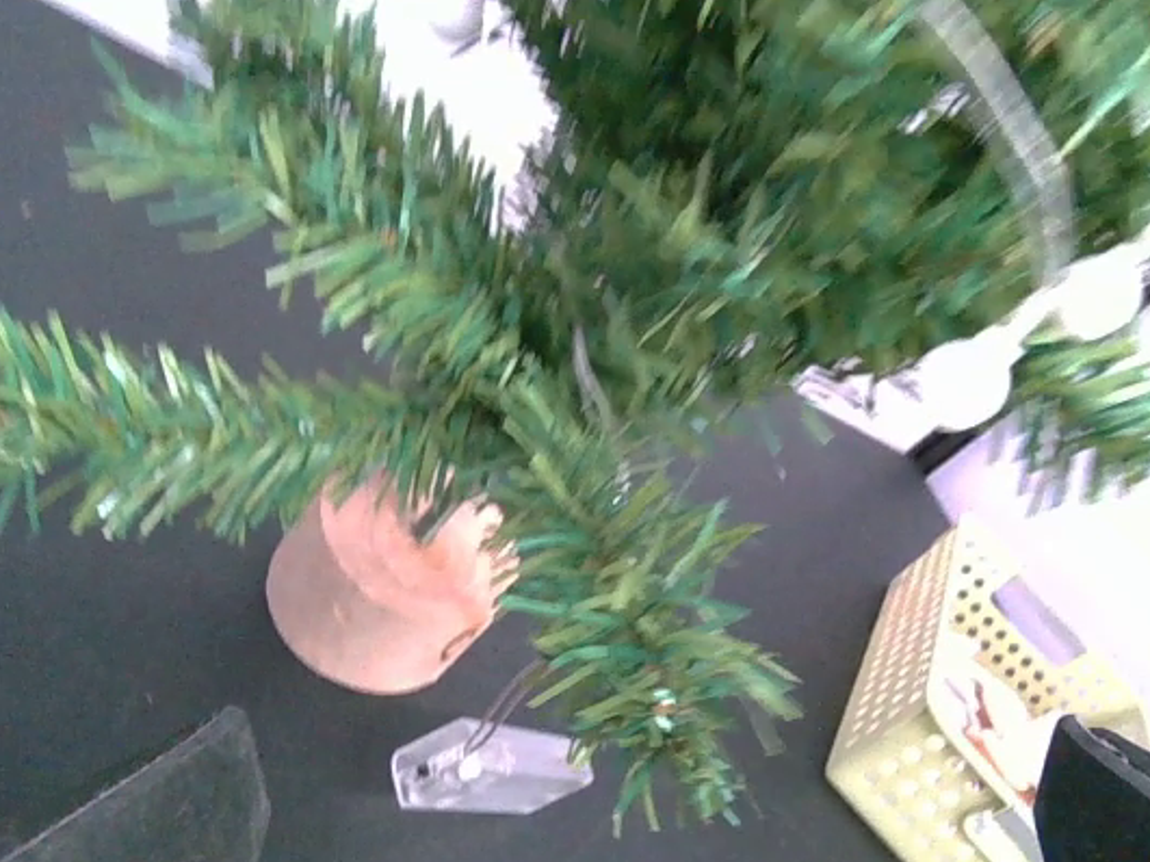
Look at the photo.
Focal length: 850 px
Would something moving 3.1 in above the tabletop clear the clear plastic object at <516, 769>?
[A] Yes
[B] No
A
